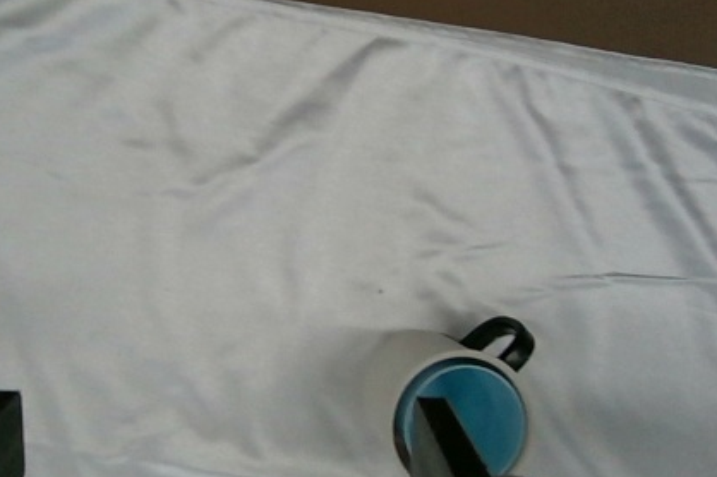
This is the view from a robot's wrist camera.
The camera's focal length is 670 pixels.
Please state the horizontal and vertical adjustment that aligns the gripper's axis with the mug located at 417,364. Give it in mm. 109 millimetres right / 79 millimetres down
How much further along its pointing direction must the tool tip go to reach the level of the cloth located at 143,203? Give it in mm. 321 millimetres
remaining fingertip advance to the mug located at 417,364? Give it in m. 0.249 metres
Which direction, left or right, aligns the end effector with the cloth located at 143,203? left
